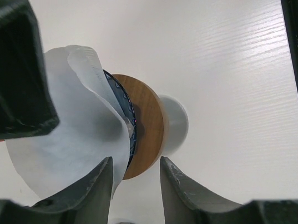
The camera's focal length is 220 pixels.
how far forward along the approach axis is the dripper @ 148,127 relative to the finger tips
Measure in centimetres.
4.3 centimetres.
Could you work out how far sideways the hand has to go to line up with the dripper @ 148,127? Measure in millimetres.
10 millimetres to the right.
